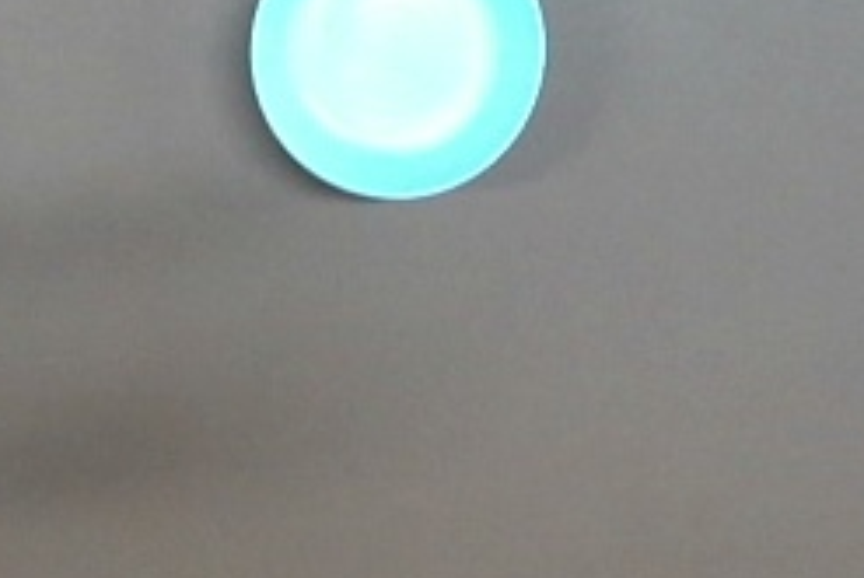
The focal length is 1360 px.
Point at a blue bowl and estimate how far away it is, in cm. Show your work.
Position in the image: (400, 19)
Opposite edges: (253, 50), (543, 50)
Span in pixels = 543 − 253 = 290 px
Real span ≈ 12.3 cm
Depth = focal length × real span ÷ span in pixels = 1360 × 12.3 ÷ 290 = 57.7 cm
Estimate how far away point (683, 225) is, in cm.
61.2
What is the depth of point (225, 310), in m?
0.623
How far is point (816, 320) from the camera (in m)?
0.619
